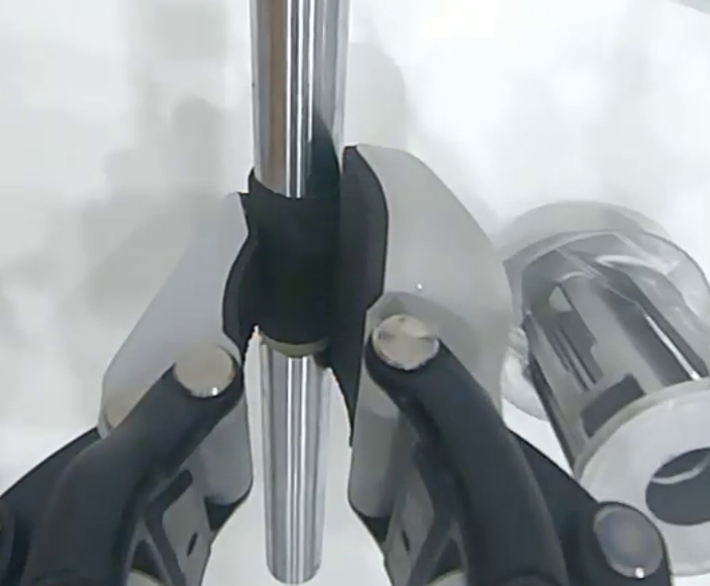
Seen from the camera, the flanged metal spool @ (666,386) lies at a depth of 125 millimeters.
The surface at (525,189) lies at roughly 167 millimeters from the camera.
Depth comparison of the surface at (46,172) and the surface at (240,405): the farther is the surface at (46,172).
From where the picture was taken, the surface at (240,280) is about 103 millimeters away.
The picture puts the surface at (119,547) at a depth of 71 millimeters.
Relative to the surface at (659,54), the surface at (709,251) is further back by 28 millimeters.
